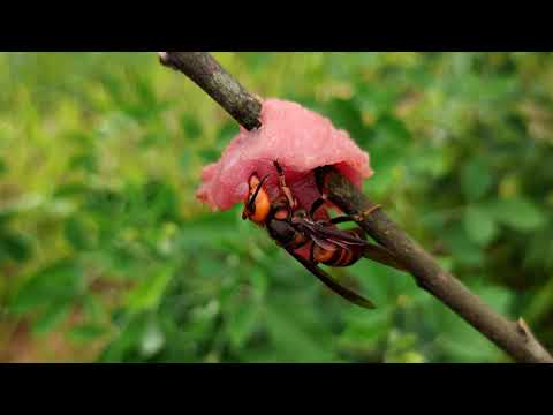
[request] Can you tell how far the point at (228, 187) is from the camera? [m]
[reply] Around 0.25 meters.
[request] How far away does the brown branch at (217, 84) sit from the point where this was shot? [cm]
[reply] Around 22 centimeters.
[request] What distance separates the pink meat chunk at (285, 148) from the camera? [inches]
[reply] Around 9 inches.
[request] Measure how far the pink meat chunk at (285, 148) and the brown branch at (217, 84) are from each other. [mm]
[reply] Around 29 millimeters.
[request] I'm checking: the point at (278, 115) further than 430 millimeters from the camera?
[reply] No.
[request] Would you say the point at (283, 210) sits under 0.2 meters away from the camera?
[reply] No.
